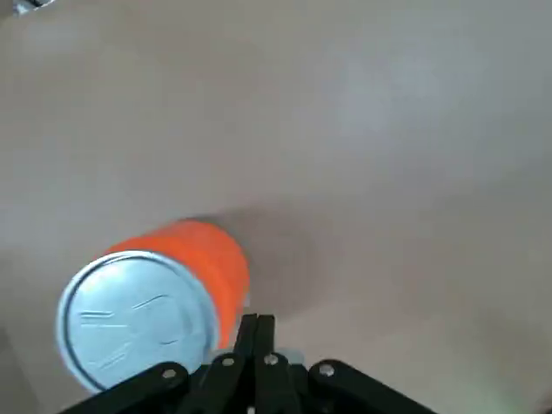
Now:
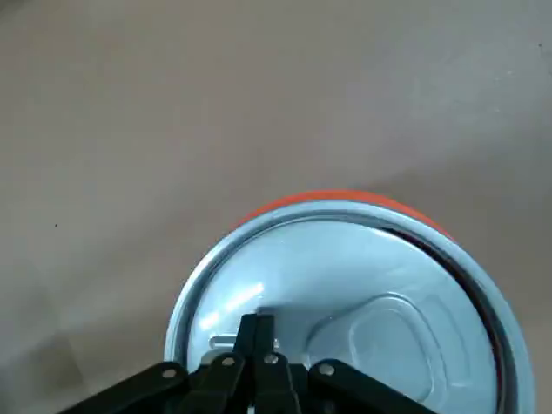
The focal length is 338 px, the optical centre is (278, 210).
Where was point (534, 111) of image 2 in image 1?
[329, 177]
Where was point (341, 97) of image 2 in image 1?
[213, 151]
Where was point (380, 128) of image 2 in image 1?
[237, 176]
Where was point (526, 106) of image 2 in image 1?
[324, 173]
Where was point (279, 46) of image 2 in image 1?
[174, 110]
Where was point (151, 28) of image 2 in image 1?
[81, 80]
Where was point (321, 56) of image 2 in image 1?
[202, 121]
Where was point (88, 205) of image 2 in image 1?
[24, 206]
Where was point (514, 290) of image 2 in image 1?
[308, 285]
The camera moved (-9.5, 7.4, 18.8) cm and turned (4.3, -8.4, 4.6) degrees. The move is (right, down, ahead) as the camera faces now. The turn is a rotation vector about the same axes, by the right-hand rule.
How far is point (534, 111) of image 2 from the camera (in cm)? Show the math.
In image 1: (329, 177)
Lens distortion: small
With the camera's turn undone = (329, 177) rotated by (-4.3, 8.4, -4.6) degrees = (379, 196)
Shift in x = 379 - 534 = -155 px
Pixels from centre = 379 - 278 = 101 px
Depth = (focal length * move right - pixels from centre * move ahead) / shift = (338 * (-9.5) - 101 * 18.8) / (-155) = (-3211 - 1898.8) / (-155) = -5109.8 / (-155) = 33.0 cm
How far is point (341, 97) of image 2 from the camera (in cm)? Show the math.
In image 1: (213, 151)
Lens distortion: small
With the camera's turn undone = (213, 151) rotated by (-4.3, 8.4, -4.6) degrees = (260, 181)
Shift in y = 181 - 97 = 84 px
Pixels from centre = 181 - 210 = -29 px
Depth = (focal length * move down - pixels from centre * move ahead) / shift = (338 * 7.4 - (-29) * 18.8) / 84 = (2501.2 - (-545.2)) / 84 = 3046.4 / 84 = 36.3 cm
